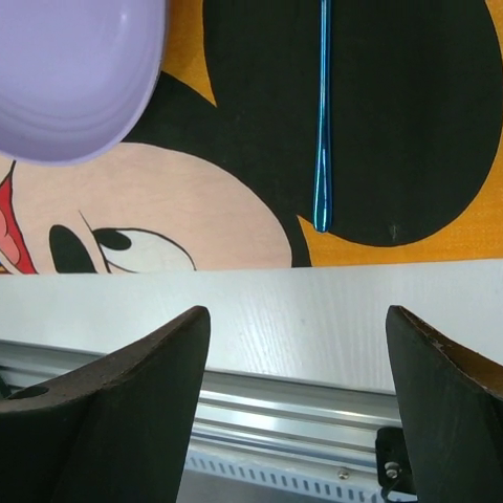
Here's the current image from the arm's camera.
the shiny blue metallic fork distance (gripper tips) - 3.7 inches
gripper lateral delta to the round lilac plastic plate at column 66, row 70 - Left by 5.1 inches
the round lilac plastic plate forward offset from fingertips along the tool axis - 5.6 inches
